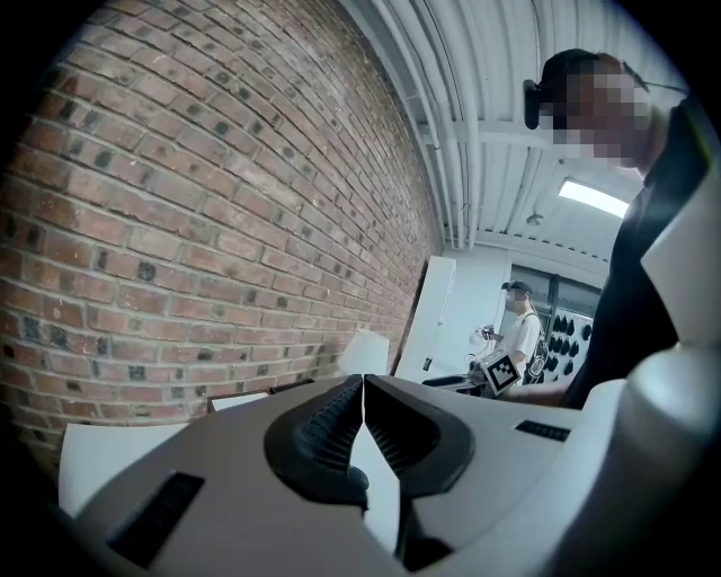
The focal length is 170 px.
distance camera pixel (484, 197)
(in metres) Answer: 1.795 metres.
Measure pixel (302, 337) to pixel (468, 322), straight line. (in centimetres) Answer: 251.5 centimetres.
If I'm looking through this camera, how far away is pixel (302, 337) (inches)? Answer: 24.3 inches.
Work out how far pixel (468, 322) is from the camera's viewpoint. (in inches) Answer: 89.8 inches.
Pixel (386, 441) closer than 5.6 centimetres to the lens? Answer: No.
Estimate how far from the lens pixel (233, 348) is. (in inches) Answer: 15.9 inches.
